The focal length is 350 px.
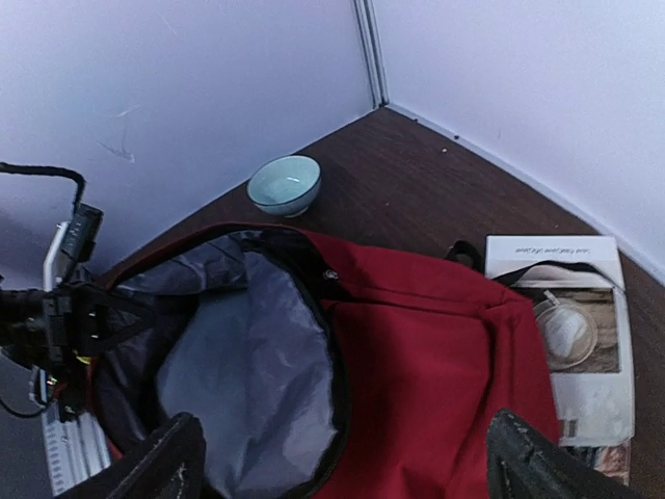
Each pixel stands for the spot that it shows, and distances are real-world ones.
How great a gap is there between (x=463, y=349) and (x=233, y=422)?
0.231 metres

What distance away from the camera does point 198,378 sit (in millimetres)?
330

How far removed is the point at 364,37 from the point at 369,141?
0.762 ft

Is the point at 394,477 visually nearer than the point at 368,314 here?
Yes

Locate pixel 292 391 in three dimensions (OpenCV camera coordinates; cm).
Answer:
(-3.7, 11.8, 27.2)

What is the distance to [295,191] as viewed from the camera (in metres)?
0.541

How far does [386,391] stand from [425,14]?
55.7cm

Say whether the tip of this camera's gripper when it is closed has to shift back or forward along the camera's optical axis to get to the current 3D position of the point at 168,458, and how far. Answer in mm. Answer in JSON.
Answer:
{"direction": "back", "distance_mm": 21}

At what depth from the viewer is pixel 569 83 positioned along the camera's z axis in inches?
13.76

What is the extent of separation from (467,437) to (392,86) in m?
0.664

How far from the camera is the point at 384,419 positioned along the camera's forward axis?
10.43 inches

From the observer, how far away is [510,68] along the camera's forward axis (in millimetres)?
418

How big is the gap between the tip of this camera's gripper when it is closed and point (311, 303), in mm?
186

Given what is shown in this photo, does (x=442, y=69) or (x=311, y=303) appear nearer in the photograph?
(x=311, y=303)

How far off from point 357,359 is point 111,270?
1.794 feet

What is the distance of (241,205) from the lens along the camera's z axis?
58.2 cm

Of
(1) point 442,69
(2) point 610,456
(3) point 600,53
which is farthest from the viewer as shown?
(1) point 442,69

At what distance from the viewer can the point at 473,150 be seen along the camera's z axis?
561 mm

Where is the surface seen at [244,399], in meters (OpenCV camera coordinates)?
(-0.091, 0.149, 0.316)

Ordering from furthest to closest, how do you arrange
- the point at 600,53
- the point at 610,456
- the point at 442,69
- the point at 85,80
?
1. the point at 442,69
2. the point at 85,80
3. the point at 600,53
4. the point at 610,456

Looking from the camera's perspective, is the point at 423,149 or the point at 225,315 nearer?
the point at 225,315

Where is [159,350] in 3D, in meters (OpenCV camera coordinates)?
(-0.193, 0.112, 0.337)

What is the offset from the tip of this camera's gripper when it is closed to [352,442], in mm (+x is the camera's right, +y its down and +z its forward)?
(11, 105, 167)

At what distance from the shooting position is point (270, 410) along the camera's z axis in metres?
0.280

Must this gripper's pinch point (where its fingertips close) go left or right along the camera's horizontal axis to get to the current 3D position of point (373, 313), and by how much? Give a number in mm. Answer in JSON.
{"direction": "right", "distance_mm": 32}

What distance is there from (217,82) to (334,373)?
523 mm

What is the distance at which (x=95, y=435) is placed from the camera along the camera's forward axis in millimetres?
355
